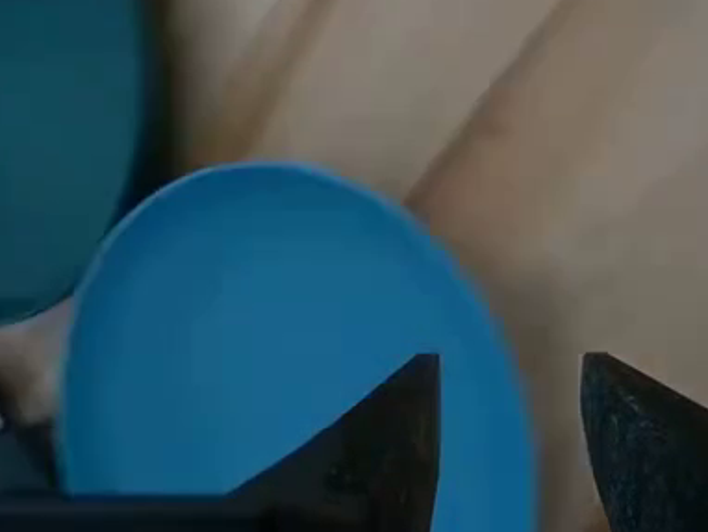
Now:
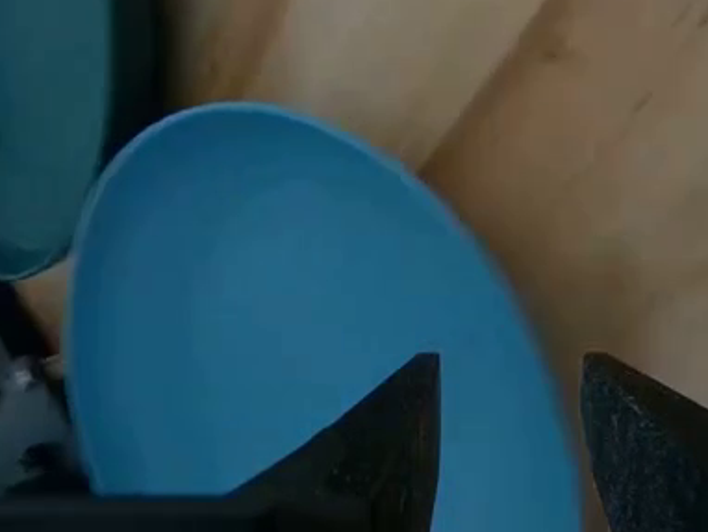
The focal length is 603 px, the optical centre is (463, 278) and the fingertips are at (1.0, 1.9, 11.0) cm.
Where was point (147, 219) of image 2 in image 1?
[156, 257]
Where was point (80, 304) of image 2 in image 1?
[79, 339]
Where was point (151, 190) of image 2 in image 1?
[165, 230]
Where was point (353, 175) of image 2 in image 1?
[347, 213]
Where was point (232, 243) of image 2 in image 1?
[233, 275]
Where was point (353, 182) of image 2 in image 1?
[347, 219]
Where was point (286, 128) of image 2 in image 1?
[295, 176]
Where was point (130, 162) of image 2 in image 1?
[147, 212]
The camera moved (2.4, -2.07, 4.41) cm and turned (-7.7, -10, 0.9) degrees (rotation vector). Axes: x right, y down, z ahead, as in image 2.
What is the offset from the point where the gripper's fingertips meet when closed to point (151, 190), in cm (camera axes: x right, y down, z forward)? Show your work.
In image 1: (165, 230)
Lens distortion: small
With the camera's turn undone = (165, 230) rotated by (7.7, 10, -0.9) degrees = (281, 157)
Disparity in x = 281 − 151 = 130 px
Pixels from centre = 281 − 463 = -182 px
Depth = (focal length × move right − pixels from centre × move ahead) / disparity = (603 × 2.4 − (-182) × 4.41) / 130 = (1447.2 − (-802.62)) / 130 = 2249.82 / 130 = 17.3 cm
Right of the camera ≈ -9.1 cm
Down from the camera ≈ -2.6 cm
Offset = (right, down, depth) − fingertips = (-9.1, -2.6, 17.3) − (1.0, 1.9, 11.0) = (-10.1, -4.5, 6.3) cm
Between the fingers? no
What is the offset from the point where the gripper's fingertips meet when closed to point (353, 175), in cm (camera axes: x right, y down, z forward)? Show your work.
In image 1: (347, 213)
Lens distortion: small
With the camera's turn undone = (347, 213) rotated by (7.7, 10, -0.9) degrees = (451, 132)
Disparity in x = 451 − 353 = 98 px
Pixels from centre = 451 − 463 = -12 px
Depth = (focal length × move right − pixels from centre × move ahead) / disparity = (603 × 2.4 − (-12) × 4.41) / 98 = (1447.2 − (-52.92)) / 98 = 1500.12 / 98 = 15.3 cm
Right of the camera = (x − centre x) × depth / focal length = (353 − 463) × 15.3 / 603 = -2.8 cm
Down from the camera = (y − centre y) × depth / focal length = (175 − 278) × 15.3 / 603 = -2.6 cm
Offset = (right, down, depth) − fingertips = (-2.8, -2.6, 15.3) − (1.0, 1.9, 11.0) = (-3.8, -4.5, 4.3) cm
Between the fingers? no
